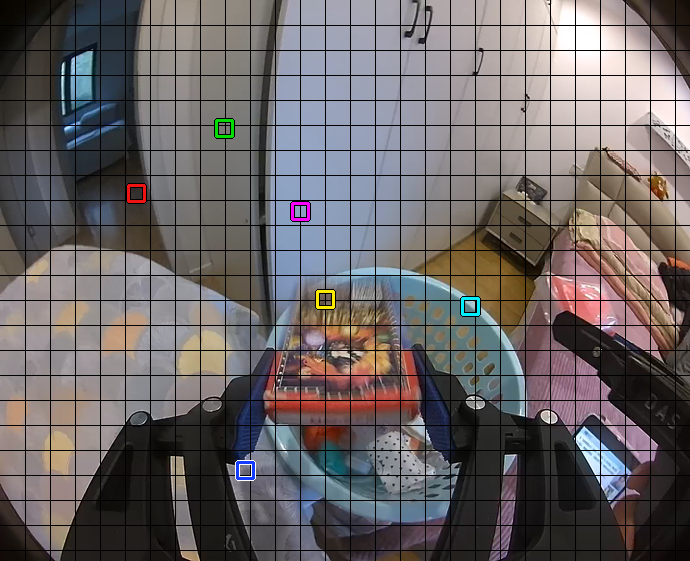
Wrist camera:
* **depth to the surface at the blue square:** 133 mm
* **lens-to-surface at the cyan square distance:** 296 mm
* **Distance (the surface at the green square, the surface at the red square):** 2055 mm
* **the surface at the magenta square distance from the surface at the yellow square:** 463 mm
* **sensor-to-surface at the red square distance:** 1724 mm
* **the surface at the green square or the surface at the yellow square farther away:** the surface at the green square
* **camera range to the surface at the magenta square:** 561 mm
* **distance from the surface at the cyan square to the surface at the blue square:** 288 mm
